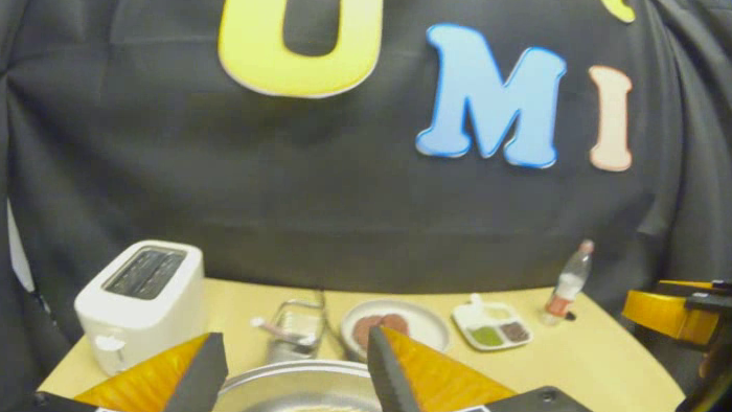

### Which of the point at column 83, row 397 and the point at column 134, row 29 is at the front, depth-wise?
the point at column 83, row 397

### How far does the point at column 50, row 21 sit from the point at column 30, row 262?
682 mm

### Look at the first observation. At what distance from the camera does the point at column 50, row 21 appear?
322 mm

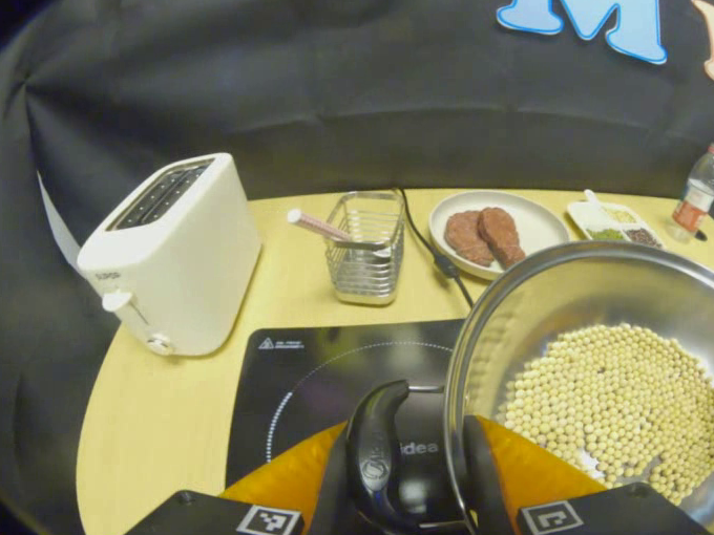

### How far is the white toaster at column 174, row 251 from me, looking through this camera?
253 mm

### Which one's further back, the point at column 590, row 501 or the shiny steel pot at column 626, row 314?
the shiny steel pot at column 626, row 314

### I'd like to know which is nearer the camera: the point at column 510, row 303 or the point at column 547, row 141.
the point at column 510, row 303

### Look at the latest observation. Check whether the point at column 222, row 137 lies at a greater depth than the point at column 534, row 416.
yes

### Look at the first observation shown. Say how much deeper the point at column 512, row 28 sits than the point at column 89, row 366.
244 mm

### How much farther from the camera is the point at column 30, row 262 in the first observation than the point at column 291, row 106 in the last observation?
76 mm

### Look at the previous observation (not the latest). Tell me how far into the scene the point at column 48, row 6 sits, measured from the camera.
304 mm

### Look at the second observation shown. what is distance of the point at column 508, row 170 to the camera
492 mm

